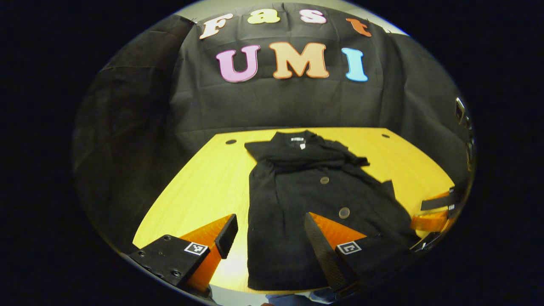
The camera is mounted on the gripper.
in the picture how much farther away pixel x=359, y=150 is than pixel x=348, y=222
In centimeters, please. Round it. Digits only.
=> 23
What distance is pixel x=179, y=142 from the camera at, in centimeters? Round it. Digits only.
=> 81
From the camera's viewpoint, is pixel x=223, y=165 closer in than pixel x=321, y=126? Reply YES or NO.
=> YES
